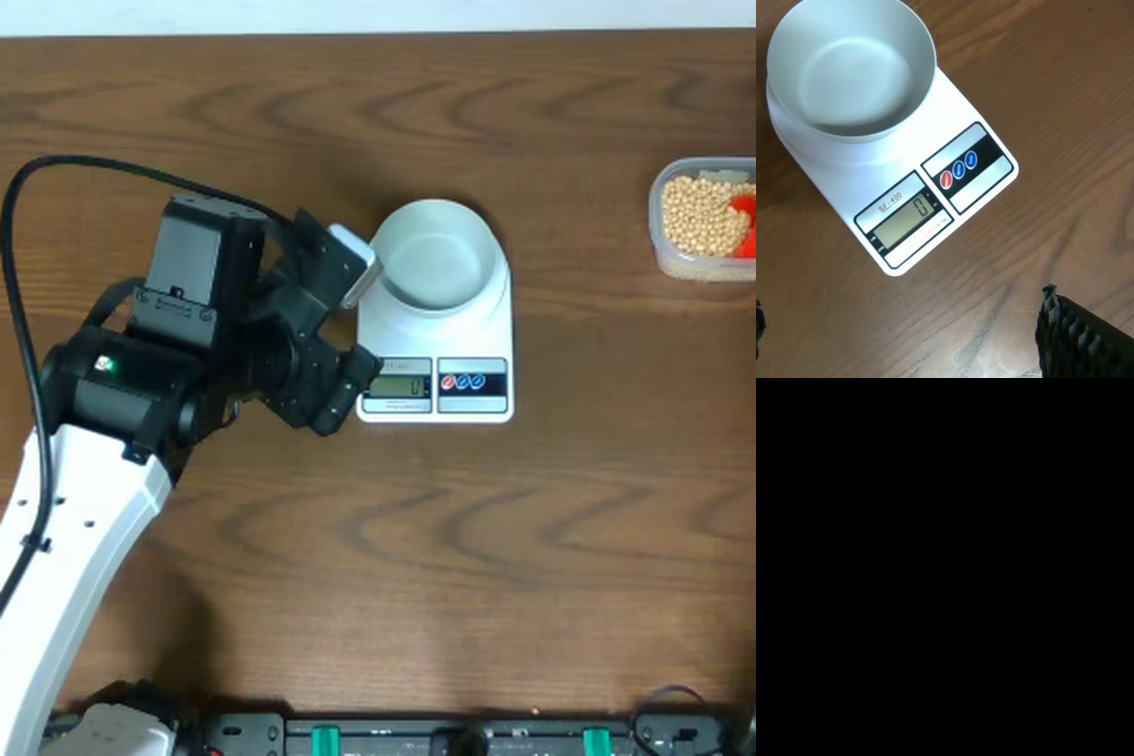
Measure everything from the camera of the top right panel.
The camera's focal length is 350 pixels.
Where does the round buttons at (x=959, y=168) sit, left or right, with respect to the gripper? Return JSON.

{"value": "right"}

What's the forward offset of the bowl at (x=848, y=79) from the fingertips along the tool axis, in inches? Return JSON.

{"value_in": 9.0}

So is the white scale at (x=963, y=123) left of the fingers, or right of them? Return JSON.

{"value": "right"}

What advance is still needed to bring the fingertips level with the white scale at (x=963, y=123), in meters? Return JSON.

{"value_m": 0.233}

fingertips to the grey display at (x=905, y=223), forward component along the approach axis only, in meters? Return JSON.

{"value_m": 0.179}

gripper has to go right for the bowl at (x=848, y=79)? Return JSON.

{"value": false}

